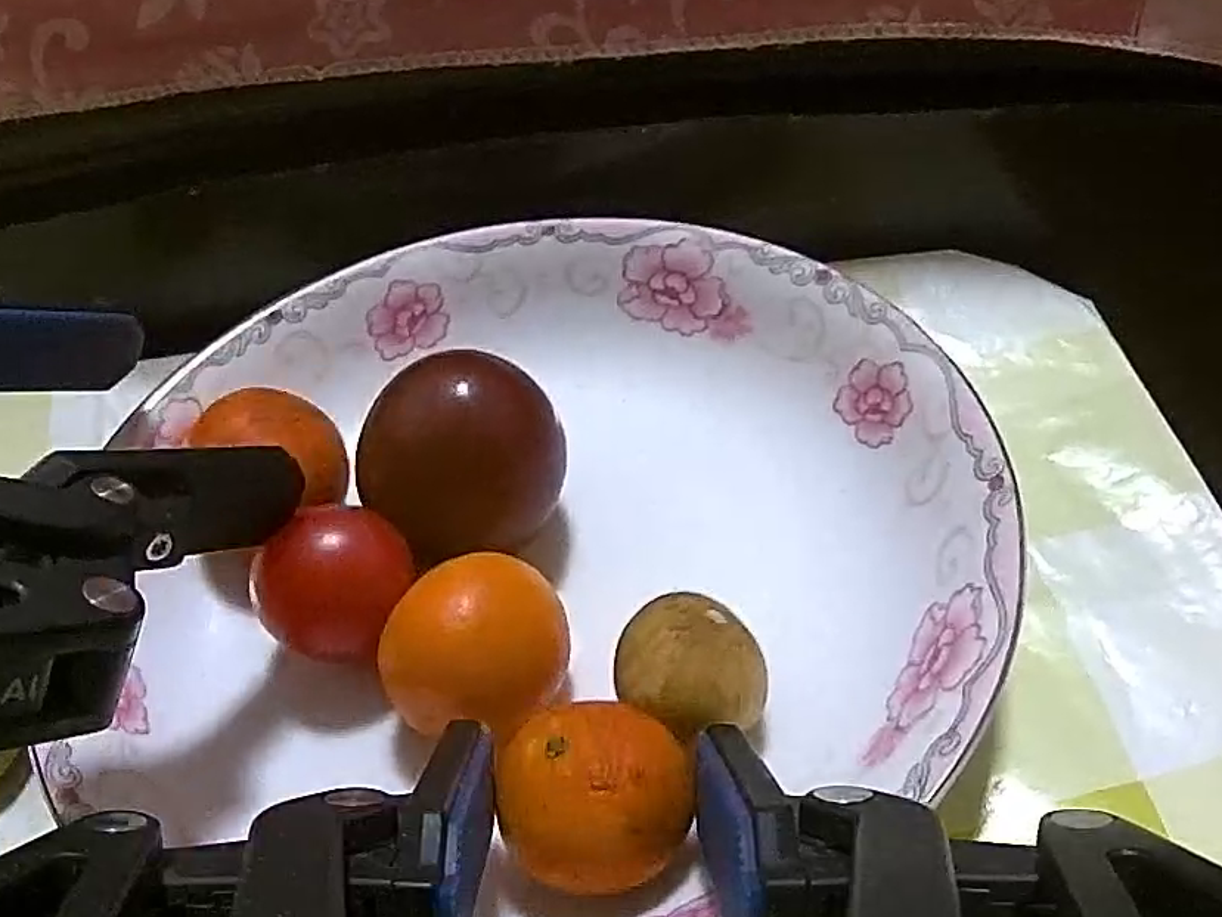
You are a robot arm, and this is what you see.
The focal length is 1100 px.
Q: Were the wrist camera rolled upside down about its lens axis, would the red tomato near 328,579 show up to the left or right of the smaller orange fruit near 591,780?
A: right
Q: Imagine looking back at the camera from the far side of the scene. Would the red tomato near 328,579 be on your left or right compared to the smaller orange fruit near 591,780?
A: right
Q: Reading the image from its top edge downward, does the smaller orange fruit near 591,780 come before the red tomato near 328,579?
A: no
